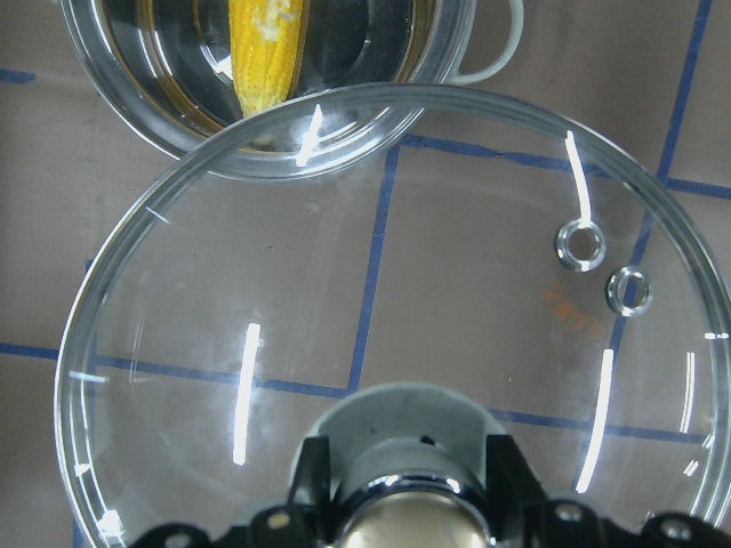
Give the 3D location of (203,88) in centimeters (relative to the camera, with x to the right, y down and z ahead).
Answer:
(-12.3, -13.9, 39.8)

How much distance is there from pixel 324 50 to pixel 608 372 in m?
0.386

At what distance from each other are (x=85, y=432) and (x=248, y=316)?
318mm

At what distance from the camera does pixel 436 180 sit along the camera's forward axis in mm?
459

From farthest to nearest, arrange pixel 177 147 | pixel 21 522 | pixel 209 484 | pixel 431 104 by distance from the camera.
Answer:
pixel 21 522 → pixel 209 484 → pixel 177 147 → pixel 431 104

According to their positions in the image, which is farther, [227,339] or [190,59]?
[227,339]

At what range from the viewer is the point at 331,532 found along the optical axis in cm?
13.1

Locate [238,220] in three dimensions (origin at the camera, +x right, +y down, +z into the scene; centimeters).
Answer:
(-11.9, -4.9, 48.6)

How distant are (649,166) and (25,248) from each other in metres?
0.547

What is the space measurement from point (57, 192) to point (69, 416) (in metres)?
0.329

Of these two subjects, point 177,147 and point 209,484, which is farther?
point 209,484

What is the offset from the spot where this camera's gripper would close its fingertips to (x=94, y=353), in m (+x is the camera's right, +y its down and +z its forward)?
(-0.112, -0.029, 0.034)

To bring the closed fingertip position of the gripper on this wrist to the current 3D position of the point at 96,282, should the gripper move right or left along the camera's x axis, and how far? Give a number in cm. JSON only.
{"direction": "left", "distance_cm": 10.9}

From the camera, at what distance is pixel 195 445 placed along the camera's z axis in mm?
453

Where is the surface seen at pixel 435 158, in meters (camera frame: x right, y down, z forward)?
(0.058, -0.099, 0.454)

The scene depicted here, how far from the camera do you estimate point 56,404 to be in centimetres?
18.9

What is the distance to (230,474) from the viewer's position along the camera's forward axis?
45.4 cm

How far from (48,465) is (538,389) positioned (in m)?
0.478

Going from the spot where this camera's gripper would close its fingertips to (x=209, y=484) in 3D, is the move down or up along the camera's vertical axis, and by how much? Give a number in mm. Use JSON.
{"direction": "down", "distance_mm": 117}

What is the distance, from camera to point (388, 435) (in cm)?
15.3

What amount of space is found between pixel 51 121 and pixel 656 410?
577 millimetres

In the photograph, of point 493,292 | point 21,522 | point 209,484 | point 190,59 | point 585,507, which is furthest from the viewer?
point 21,522

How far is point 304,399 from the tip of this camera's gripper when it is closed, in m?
0.331

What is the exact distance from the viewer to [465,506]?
12.9 centimetres

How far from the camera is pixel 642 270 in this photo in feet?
1.520

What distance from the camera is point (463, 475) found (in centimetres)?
13.7

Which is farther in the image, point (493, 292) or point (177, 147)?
point (493, 292)
